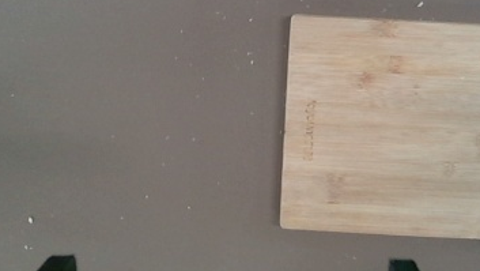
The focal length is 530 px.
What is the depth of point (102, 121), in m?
0.582
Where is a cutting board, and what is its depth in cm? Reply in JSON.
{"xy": [431, 125], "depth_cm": 55.6}
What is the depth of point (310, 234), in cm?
60.3
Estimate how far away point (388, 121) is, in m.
0.556
